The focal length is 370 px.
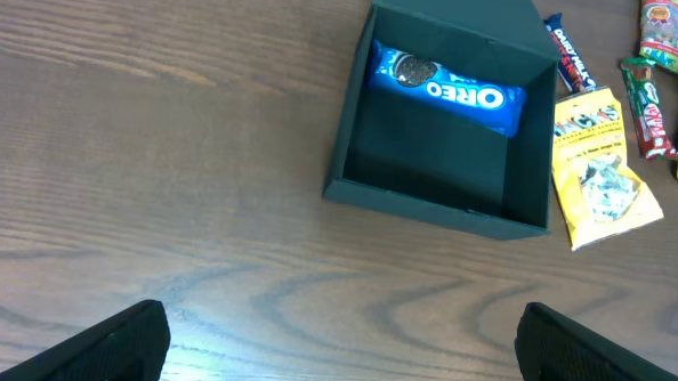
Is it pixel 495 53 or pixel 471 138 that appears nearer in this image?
pixel 495 53

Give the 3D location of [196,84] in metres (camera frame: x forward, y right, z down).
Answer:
(0.385, -0.148, -0.110)

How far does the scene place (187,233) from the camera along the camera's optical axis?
35.2cm

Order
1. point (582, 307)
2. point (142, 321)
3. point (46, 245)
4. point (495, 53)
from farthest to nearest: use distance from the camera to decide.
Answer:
point (582, 307) > point (495, 53) > point (46, 245) > point (142, 321)

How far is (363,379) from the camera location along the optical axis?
13.75 inches

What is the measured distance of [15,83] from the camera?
0.356 m

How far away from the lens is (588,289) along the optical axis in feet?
1.332

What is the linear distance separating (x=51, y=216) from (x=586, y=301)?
547mm

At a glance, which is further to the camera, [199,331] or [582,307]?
[582,307]

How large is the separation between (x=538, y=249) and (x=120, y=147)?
44.8cm

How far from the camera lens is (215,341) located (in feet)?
1.102

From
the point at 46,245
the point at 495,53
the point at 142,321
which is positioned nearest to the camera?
the point at 142,321

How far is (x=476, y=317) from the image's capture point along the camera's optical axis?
0.380m

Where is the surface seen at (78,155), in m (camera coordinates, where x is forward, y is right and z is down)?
(0.351, -0.249, -0.033)

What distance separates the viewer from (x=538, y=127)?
377 millimetres

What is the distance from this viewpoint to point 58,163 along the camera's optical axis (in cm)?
34.7

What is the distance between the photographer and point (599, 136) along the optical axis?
406 millimetres

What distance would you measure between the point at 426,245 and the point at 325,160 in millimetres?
138

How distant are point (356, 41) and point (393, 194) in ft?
0.697

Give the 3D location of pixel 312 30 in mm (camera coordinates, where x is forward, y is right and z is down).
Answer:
(420, -30, -182)

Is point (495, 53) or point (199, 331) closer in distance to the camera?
point (199, 331)

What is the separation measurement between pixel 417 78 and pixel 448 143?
0.270 ft

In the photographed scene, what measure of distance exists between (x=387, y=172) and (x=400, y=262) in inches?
3.74
